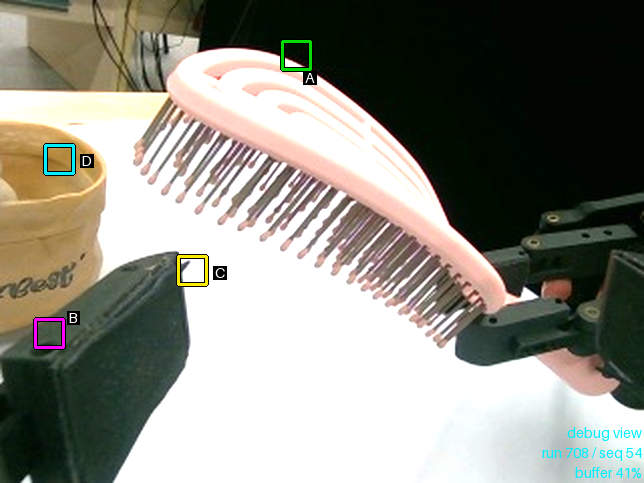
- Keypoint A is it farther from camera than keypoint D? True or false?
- true
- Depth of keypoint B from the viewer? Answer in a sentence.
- It's roughly 6.3 cm from the lens.
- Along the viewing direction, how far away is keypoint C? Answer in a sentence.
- Its depth is about 29.3 cm.
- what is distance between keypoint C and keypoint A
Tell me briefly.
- Looks like 133.1 cm.
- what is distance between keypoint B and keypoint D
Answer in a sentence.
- It's about 19.9 cm.
